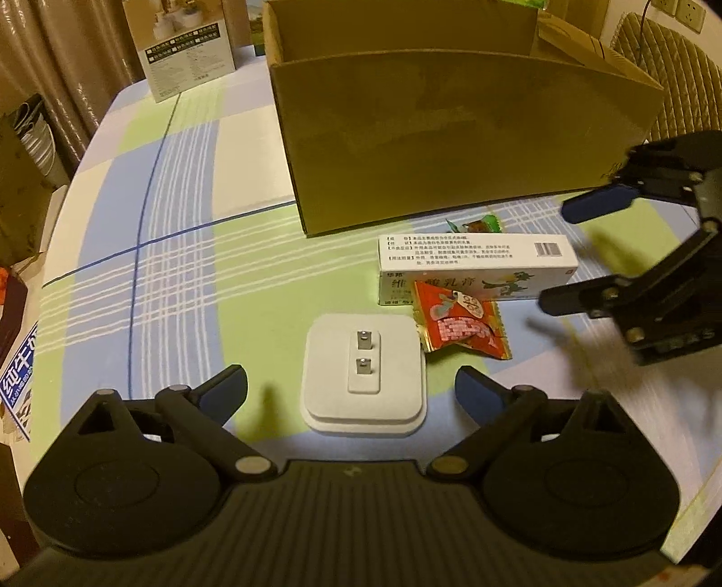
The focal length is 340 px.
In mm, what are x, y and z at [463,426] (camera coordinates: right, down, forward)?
(62, 77, 168)

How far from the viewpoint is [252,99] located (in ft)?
1.188

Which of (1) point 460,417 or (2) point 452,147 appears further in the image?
(2) point 452,147

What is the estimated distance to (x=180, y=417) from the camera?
7.6 centimetres

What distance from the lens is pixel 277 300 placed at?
21.6 cm

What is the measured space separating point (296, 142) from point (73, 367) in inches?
9.15

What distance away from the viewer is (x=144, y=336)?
0.665 feet

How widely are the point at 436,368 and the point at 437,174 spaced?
0.127 m

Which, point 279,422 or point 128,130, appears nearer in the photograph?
point 279,422

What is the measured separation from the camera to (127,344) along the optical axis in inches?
7.84

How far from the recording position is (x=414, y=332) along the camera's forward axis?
0.554 feet

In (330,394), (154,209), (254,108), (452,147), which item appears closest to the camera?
(330,394)

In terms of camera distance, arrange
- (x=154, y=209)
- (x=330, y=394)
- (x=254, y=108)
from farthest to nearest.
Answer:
(x=254, y=108), (x=154, y=209), (x=330, y=394)

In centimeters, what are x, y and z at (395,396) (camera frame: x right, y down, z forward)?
(2.0, 5.1, 15.2)

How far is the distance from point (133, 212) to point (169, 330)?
0.477 ft

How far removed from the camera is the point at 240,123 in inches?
13.05

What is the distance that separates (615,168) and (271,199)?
1.094ft

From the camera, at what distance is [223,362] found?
19.3 cm

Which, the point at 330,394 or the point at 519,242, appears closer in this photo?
the point at 330,394

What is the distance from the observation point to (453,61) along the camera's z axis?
0.462 feet

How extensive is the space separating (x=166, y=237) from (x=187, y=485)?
0.248 metres

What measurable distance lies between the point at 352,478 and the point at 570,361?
7.46 inches

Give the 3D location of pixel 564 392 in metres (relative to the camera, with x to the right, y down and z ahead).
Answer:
(0.132, 0.066, 0.172)
